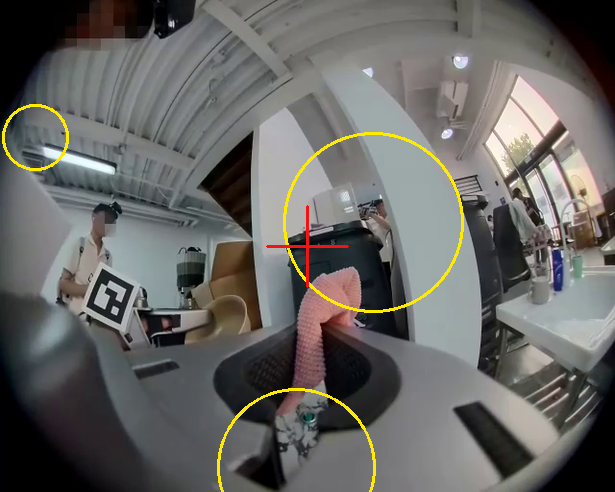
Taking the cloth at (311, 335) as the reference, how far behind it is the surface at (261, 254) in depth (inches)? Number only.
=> 33.7
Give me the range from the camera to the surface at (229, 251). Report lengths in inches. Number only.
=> 33.4
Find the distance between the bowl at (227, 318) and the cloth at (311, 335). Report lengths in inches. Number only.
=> 8.0
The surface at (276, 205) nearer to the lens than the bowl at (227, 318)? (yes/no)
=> no
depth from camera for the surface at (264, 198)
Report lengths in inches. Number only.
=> 42.2
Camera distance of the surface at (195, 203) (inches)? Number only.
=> 89.7
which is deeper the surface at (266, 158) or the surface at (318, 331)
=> surface at (266, 158)
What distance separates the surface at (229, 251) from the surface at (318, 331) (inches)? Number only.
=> 35.9
